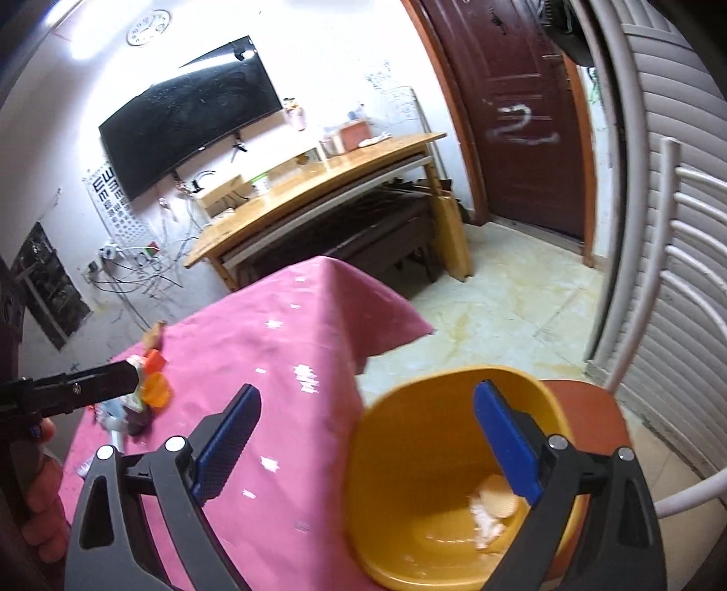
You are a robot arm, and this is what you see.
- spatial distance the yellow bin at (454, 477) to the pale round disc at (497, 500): 83mm
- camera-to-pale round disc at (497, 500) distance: 296mm
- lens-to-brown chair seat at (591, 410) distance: 338mm
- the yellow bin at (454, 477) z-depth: 363mm
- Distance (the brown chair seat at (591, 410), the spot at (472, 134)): 1650mm
